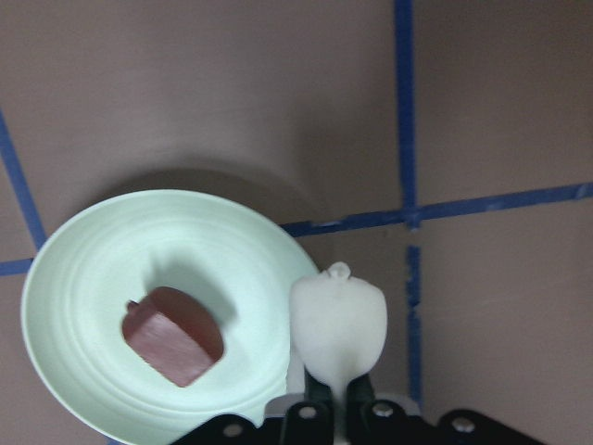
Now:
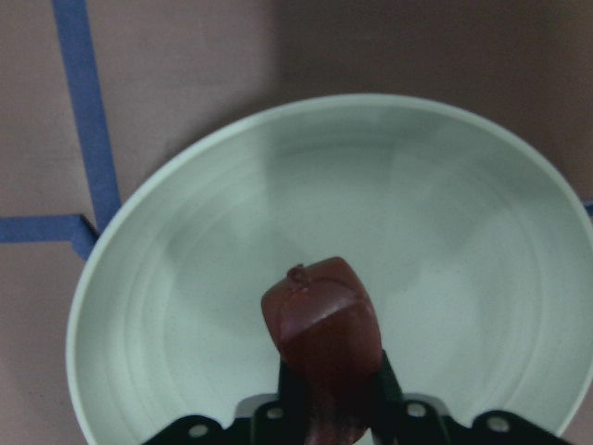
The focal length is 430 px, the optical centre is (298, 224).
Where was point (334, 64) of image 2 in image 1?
[148, 167]
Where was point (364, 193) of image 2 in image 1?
[180, 235]
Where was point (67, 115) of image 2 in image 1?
[16, 208]
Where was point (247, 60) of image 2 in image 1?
[101, 171]
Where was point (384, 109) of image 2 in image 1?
[158, 197]
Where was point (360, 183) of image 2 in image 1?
[175, 230]
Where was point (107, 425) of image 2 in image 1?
[57, 372]
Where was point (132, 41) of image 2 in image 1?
[40, 169]
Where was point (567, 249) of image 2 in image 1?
[296, 261]
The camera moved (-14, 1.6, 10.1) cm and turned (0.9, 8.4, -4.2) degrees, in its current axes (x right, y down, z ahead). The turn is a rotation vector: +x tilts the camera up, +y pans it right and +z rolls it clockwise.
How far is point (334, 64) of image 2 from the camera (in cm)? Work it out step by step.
In image 1: (148, 167)
Lens distortion: small
Corrected for the turn = (148, 167) rotated by (-0.9, -8.4, 4.2) degrees = (78, 156)
Parallax in x = 78 − 334 = -256 px
Pixels from centre = 78 − 298 = -220 px
Depth = (focal length × move right − pixels from centre × move ahead) / parallax = (430 × (-14) − (-220) × 10.1) / (-256) = (-6020 − (-2222)) / (-256) = -3798 / (-256) = 14.8 cm
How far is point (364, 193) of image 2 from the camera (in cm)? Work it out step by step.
In image 1: (180, 235)
Lens distortion: small
Corrected for the turn = (180, 235) rotated by (-0.9, -8.4, 4.2) degrees = (108, 231)
Parallax in x = 108 − 364 = -256 px
Pixels from centre = 108 − 298 = -190 px
Depth = (focal length × move right − pixels from centre × move ahead) / parallax = (430 × (-14) − (-190) × 10.1) / (-256) = (-6020 − (-1919)) / (-256) = -4101 / (-256) = 16.0 cm
